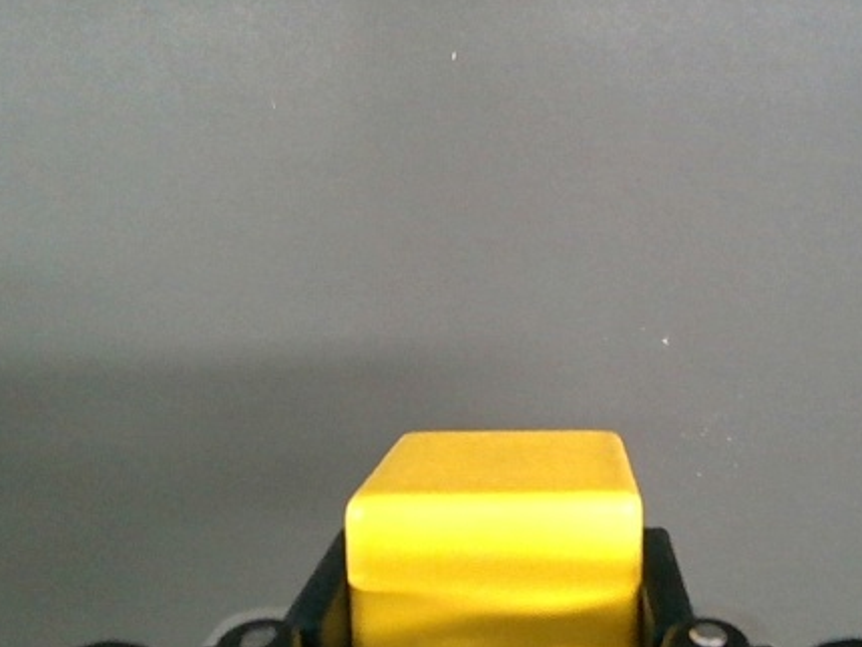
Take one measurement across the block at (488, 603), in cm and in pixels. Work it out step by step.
Actual span ≈ 4.9 cm
Edge pixels: (350, 603), (639, 603)
Span in pixels = 639 − 350 = 289 px
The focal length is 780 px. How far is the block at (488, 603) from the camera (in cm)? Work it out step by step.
Distance from the camera = focal length × actual span ÷ span in pixels = 780 × 4.9 ÷ 289 = 13.2 cm
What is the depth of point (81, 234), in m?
0.521
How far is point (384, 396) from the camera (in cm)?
54.4
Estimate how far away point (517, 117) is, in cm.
50.3
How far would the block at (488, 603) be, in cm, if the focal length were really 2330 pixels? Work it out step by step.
Distance from the camera = focal length × actual span ÷ span in pixels = 2330 × 4.9 ÷ 289 = 39.5 cm
